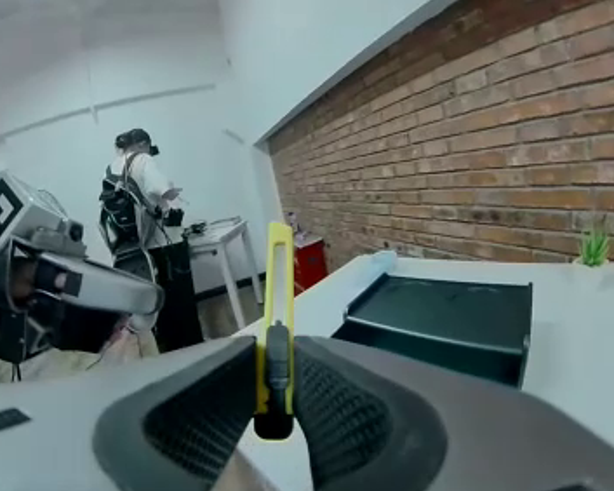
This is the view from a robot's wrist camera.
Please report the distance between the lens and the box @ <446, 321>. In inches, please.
12.4 inches
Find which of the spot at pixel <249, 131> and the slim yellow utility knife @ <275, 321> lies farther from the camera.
the spot at pixel <249, 131>
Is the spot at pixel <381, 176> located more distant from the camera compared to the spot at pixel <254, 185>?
no
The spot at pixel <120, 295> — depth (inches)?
6.8 inches
